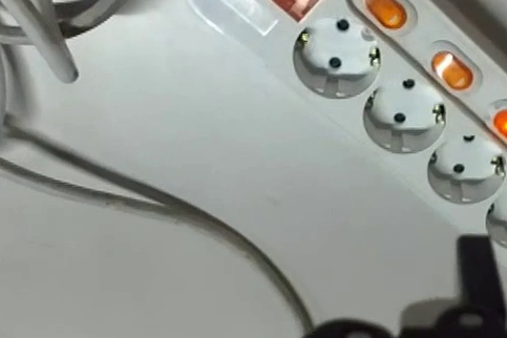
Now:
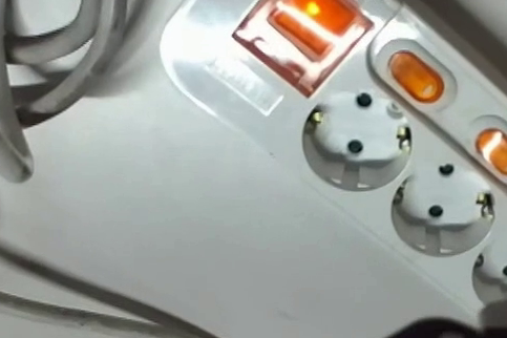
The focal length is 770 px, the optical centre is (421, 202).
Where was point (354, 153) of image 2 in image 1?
[334, 68]
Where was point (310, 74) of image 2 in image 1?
[300, 2]
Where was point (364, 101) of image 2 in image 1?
[343, 26]
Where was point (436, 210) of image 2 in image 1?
[399, 117]
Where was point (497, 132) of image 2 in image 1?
[448, 54]
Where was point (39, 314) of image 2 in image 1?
[72, 194]
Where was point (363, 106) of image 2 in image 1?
[342, 30]
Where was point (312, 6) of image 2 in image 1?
out of view
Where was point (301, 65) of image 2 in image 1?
out of view
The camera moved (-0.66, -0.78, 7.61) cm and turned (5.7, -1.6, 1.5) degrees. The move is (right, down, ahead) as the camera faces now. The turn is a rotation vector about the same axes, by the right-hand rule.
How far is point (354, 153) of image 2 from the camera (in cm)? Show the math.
Match in image 1: (334, 68)
Lens distortion: small
Corrected for the turn = (334, 68) rotated by (-5.7, 1.6, -1.5) degrees = (354, 148)
Parallax in y = 148 - 153 = -5 px, too small to triangulate
Depth by eye ≈ 29.5 cm
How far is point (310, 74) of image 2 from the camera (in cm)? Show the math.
Match in image 1: (300, 2)
Lens distortion: small
Corrected for the turn = (300, 2) rotated by (-5.7, 1.6, -1.5) degrees = (320, 85)
Parallax in y = 85 - 74 = 11 px
Pixels from centre = 85 - 202 = -117 px
Depth = (focal length · move down - pixels from centre · move ahead) / parallax = (770 · (-0.78) - (-117) · 7.61) / 11 = (-600.6 - (-890.37)) / 11 = 289.77 / 11 = 26.3 cm
